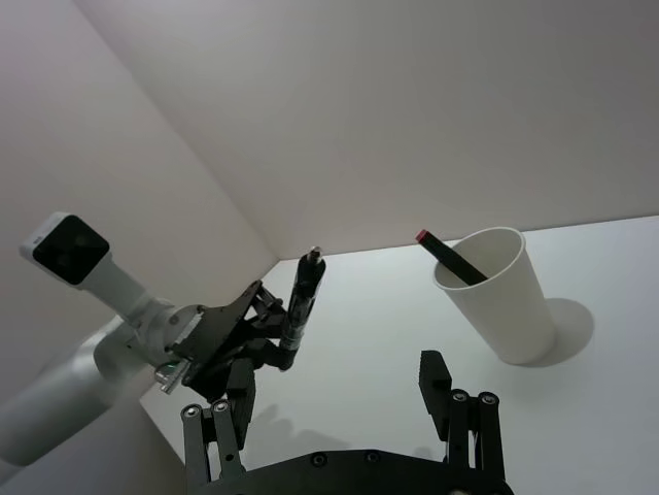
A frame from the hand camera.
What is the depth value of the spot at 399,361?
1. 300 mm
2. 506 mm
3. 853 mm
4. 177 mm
2.
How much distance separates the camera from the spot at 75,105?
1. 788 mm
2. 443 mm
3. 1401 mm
1.
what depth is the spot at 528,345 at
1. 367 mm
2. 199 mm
1.
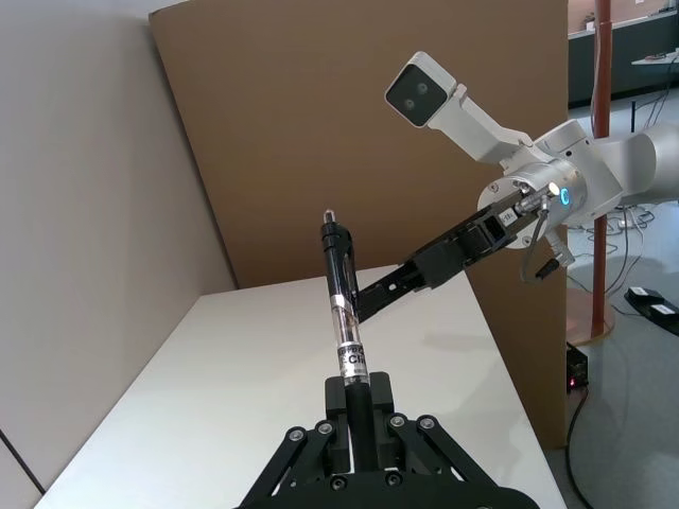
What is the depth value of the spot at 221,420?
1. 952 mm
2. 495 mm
2.
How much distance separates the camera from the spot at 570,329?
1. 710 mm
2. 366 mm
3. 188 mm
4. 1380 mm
4.
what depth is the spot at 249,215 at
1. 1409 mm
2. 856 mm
2.
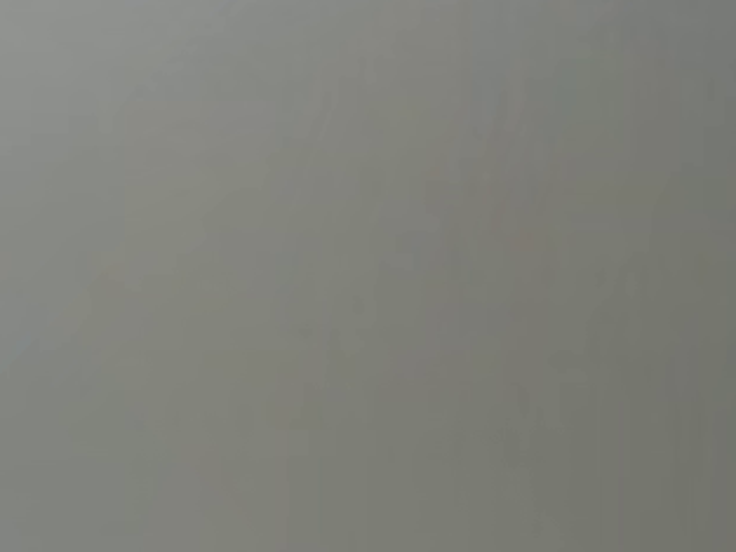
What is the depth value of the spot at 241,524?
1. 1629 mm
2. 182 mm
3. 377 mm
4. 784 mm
3.
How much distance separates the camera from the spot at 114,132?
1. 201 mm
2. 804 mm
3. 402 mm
3.
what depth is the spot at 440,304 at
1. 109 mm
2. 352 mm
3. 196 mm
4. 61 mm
2.
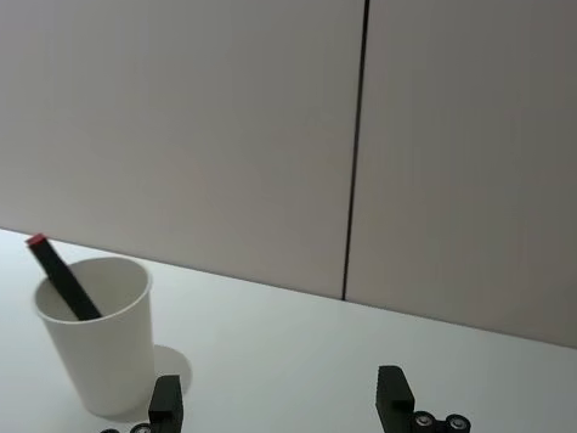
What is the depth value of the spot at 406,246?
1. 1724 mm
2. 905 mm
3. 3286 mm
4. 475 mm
4.
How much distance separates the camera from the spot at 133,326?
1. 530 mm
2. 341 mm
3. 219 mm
2.
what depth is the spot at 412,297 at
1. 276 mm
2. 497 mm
2.
